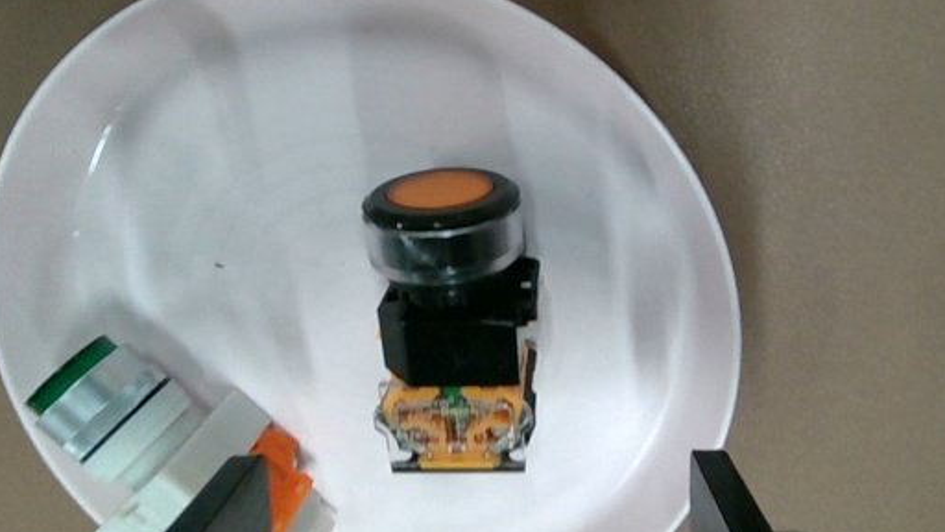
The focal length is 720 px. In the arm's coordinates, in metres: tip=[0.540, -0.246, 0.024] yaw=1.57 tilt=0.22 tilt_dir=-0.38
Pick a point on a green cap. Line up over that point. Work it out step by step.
Green cap: pixel (71, 375)
Where the gripper would land: (480, 459)
Error right in the image ≈ -0.102 m
Error up in the image ≈ 0.014 m
Image right, in the arm's axes = (cos(yaw), sin(yaw)) = (cos(1.57), sin(1.57)) = (0.001, 1.000)
Image up, in the arm's axes = (-sin(yaw), cos(yaw)) = (-1.000, 0.001)
Move = error right × image right + error up × image up = -0.102 × (0.001, 1.000) + 0.014 × (-1.000, 0.001) = (-0.014, -0.102) m
New position = tip + move = (0.540, -0.246) + (-0.014, -0.102) = (0.526, -0.348) m
Distance to move = √((-0.014)² + (-0.102)²) = 0.103 m
Lined up to begin with (within 0.02 m)? 0.103 ≥ 0.02, so no
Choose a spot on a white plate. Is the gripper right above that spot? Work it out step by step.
White plate: pixel (285, 72)
Where the gripper would land: (480, 459)
Error right in the image ≈ -0.047 m
Error up in the image ≈ 0.085 m
Image right, in the arm's axes = (cos(yaw), sin(yaw)) = (cos(1.57), sin(1.57)) = (0.001, 1.000)
Image up, in the arm's axes = (-sin(yaw), cos(yaw)) = (-1.000, 0.001)
Move = error right × image right + error up × image up = -0.047 × (0.001, 1.000) + 0.085 × (-1.000, 0.001) = (-0.085, -0.047) m
New position = tip + move = (0.540, -0.246) + (-0.085, -0.047) = (0.455, -0.293) m
Distance to move = √((-0.085)² + (-0.047)²) = 0.097 m
Lined up (within 0.02 m)? 0.097 ≥ 0.02, so no
